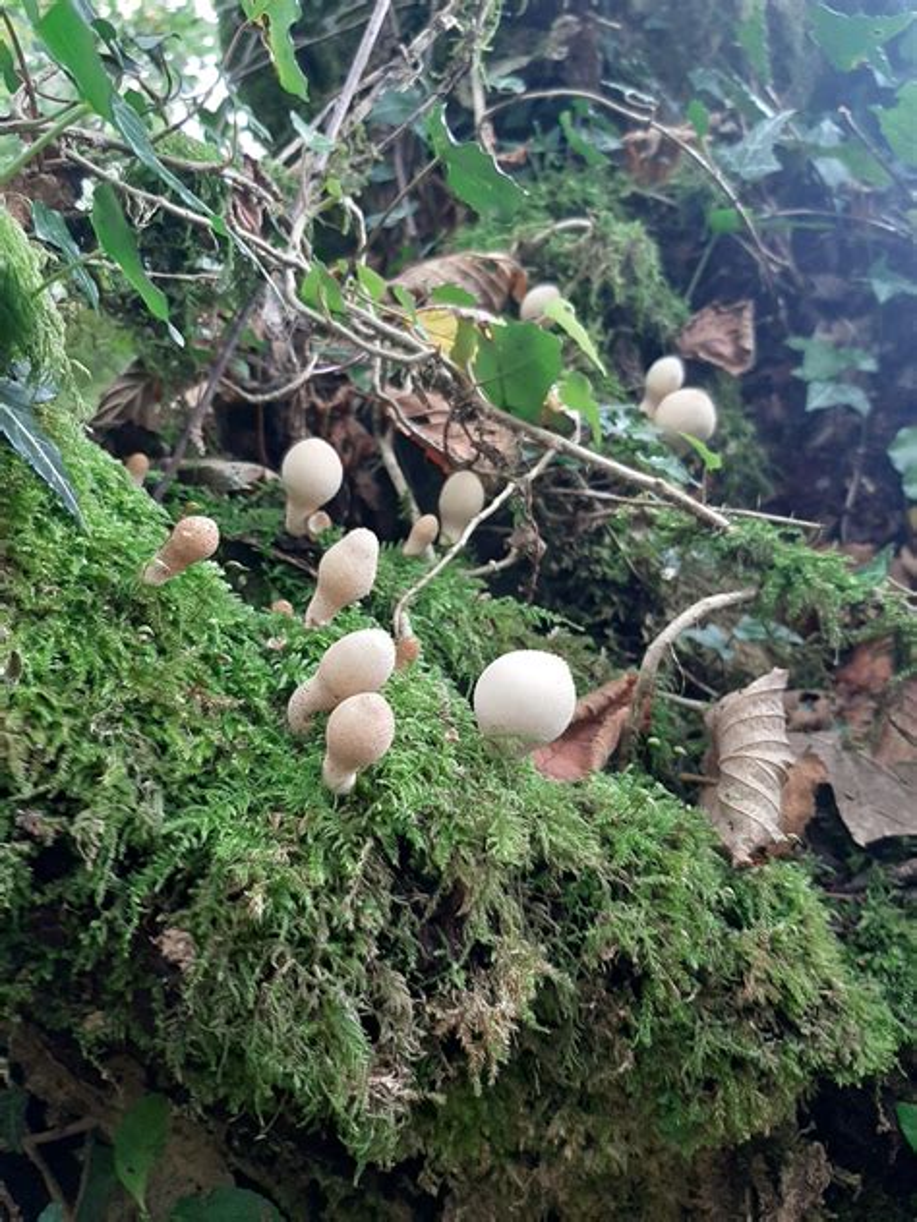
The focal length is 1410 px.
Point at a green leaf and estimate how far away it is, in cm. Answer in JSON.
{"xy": [124, 248], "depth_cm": 34.6}
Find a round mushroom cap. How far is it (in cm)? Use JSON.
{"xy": [525, 697], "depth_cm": 35.3}
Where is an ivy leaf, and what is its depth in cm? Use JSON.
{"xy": [473, 171], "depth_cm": 44.7}
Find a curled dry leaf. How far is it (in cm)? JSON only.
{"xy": [749, 768], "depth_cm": 40.2}
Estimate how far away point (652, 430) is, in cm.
53.3
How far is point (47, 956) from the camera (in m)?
0.315
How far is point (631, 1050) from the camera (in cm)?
34.6
